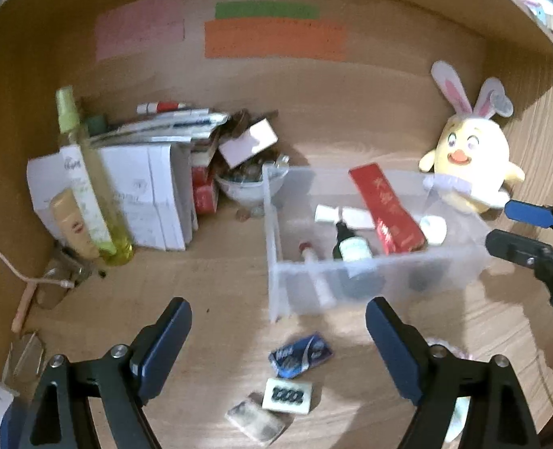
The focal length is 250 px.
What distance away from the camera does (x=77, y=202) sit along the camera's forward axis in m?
0.206

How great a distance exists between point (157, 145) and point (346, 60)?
1.001ft

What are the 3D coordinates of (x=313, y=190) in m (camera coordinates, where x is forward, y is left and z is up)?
(0.314, -0.047, 0.044)

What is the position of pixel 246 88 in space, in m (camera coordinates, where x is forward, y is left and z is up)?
(0.330, 0.045, 0.204)

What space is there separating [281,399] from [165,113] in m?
0.368

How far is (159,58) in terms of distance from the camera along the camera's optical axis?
27.7 centimetres

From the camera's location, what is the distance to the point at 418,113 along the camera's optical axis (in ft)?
1.221

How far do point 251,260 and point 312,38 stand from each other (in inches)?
12.98

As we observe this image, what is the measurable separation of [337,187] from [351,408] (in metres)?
0.255

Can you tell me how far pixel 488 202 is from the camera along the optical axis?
27.5cm

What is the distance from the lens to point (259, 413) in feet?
0.458

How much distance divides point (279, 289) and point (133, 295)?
16.8cm

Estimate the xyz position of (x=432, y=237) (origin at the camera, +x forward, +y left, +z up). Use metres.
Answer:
(0.276, -0.203, -0.015)

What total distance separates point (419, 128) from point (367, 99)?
0.420ft

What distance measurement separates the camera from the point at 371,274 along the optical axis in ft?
0.615

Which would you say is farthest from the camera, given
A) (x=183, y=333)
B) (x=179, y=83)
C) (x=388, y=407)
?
(x=179, y=83)

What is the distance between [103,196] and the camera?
0.737 feet

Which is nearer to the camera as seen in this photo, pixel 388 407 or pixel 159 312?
pixel 388 407

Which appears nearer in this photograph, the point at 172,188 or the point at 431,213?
the point at 172,188

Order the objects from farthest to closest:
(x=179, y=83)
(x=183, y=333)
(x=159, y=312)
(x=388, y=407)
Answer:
(x=179, y=83) > (x=159, y=312) > (x=388, y=407) > (x=183, y=333)

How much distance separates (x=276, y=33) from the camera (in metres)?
0.281

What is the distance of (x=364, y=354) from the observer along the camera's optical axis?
7.38 inches

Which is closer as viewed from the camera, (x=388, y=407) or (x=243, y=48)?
(x=388, y=407)
